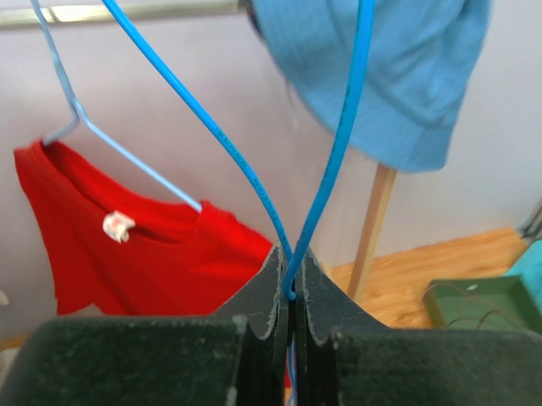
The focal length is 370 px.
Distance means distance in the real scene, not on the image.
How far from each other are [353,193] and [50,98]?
0.456m

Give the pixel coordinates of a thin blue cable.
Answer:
(338, 135)

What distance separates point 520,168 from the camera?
2.271 feet

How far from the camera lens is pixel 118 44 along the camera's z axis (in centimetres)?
40.0

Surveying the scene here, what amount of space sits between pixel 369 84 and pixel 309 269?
24.1cm

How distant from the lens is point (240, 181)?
56.1 cm

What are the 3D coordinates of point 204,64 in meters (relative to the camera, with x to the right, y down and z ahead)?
(-0.077, -0.161, 0.431)

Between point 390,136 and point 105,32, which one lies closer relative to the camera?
point 390,136

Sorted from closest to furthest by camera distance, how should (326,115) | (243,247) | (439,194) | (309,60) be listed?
(243,247), (309,60), (326,115), (439,194)

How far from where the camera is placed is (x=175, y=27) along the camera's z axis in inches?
15.65

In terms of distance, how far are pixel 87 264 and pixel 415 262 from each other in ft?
2.048

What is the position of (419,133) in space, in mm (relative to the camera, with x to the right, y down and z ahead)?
(143, -66, 342)

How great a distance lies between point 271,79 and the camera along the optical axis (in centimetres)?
46.0

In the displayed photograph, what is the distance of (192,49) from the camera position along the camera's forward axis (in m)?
0.417

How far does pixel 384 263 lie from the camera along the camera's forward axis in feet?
2.549

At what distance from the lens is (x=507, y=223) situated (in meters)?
0.821

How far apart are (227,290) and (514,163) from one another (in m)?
0.651

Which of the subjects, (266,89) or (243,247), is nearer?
(243,247)
